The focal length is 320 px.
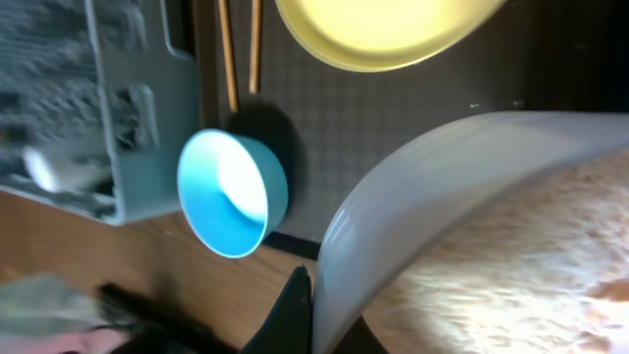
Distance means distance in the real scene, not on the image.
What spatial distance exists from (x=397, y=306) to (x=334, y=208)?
0.168 m

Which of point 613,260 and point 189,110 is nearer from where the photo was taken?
point 613,260

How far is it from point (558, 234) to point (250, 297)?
332 millimetres

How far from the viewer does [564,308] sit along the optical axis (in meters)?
0.109

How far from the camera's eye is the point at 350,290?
0.068 m

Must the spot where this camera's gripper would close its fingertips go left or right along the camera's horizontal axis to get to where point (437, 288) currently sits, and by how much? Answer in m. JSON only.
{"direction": "right", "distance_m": 0.047}

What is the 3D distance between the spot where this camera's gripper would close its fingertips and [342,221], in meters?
0.023

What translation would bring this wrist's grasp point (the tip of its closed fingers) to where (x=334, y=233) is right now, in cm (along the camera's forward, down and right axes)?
(0.3, -1.7, 0.7)

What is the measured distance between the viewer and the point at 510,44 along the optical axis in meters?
0.193

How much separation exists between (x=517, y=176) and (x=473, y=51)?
0.587 feet

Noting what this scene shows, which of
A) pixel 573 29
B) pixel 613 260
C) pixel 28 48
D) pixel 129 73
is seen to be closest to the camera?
pixel 613 260

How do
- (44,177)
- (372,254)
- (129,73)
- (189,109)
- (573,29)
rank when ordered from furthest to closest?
(44,177)
(189,109)
(129,73)
(573,29)
(372,254)

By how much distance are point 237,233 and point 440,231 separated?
29.1cm

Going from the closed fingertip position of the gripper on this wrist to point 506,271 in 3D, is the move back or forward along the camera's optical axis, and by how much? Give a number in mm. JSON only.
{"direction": "forward", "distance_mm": 20}

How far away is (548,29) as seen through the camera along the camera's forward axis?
0.181 m

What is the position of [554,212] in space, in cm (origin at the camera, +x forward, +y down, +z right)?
(10.5, 1.2, 8.1)

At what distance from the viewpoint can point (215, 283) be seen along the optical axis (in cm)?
40.6

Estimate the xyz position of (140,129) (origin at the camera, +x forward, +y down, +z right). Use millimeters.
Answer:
(309, -45, -167)

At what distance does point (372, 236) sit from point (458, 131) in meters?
0.044

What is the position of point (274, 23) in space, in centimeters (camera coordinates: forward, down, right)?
(28.1, -13.5, -3.3)

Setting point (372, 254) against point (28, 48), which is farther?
point (28, 48)

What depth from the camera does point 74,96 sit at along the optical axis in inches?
18.92

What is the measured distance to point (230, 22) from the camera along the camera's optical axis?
0.308 metres

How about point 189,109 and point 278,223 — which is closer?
point 278,223

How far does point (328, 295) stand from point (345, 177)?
0.202m

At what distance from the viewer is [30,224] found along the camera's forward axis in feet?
2.515

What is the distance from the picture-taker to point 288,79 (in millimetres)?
285
